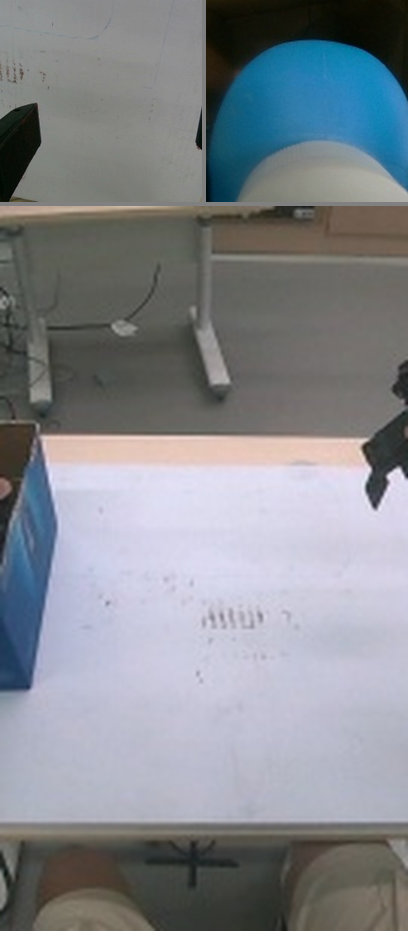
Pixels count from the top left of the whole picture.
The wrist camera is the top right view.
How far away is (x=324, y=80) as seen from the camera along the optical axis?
2.92 inches

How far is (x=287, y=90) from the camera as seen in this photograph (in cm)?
7.2

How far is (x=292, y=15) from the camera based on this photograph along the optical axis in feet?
0.780

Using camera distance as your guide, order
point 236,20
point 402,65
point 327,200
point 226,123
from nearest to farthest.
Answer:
1. point 327,200
2. point 226,123
3. point 402,65
4. point 236,20

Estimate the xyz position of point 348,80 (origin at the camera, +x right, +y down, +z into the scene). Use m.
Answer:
(0.011, -0.005, 0.076)

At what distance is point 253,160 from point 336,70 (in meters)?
0.033

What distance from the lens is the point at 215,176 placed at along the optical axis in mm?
73

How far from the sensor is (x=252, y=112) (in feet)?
0.236

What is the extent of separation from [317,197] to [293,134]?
2.2 cm

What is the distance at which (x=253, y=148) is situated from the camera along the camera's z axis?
0.069 m

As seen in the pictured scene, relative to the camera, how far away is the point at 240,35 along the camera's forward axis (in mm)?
236

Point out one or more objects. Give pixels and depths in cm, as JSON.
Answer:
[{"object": "blue bottle", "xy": [313, 134], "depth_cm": 6.9}]

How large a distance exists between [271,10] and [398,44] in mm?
136

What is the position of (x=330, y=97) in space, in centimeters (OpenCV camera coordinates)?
(0.6, -0.1, 7.3)

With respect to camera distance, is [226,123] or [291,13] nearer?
[226,123]

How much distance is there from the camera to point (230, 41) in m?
0.228
